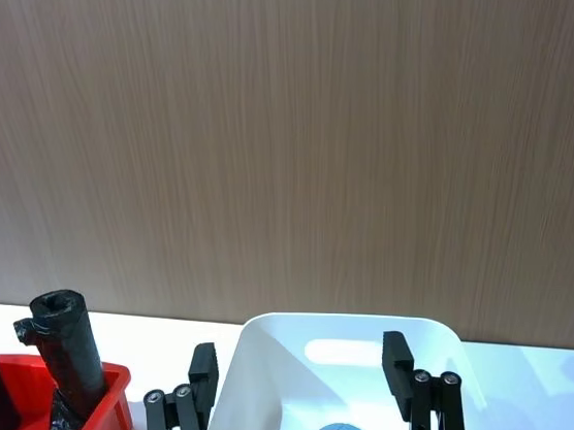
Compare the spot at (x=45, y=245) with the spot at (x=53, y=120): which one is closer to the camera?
The spot at (x=53, y=120), I think.
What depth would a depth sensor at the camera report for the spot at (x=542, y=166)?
Maybe 397 millimeters.
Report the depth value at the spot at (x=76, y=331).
The camera is 329 millimeters from the spot at (x=76, y=331).
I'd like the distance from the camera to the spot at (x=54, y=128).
About 480 millimeters from the camera.
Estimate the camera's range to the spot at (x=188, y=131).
Depth: 452 millimeters.
